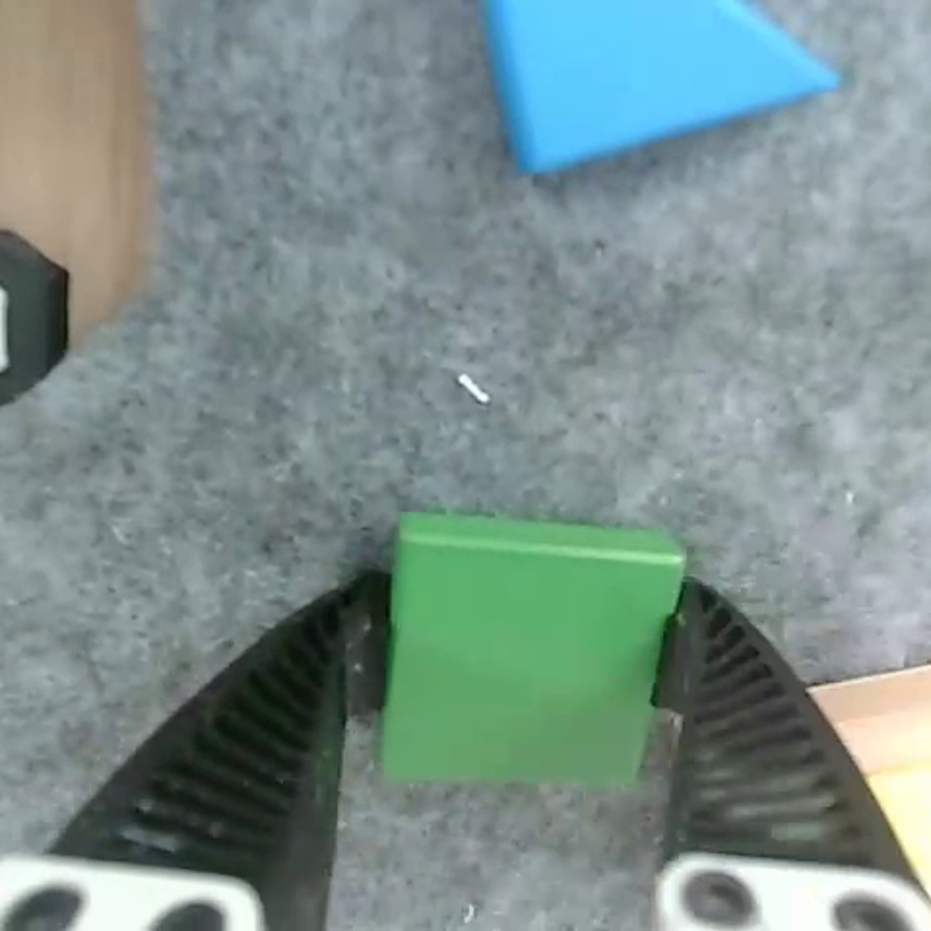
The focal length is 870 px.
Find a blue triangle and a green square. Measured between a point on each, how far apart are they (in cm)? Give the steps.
Blue triangle: at (642, 70), depth: about 9.5 cm
Green square: at (526, 648), depth: about 11.5 cm
Offset across the image: about 6.8 cm
Depth offset = 11.5 - 9.5 = 2.0 cm
Straight-line distance = sqrt(offset across the image^2 + depth offset^2) = sqrt(6.8^2 + 2.0^2) = 7.1 cm
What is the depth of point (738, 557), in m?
0.127
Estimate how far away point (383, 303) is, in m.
0.112
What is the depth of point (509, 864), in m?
0.143
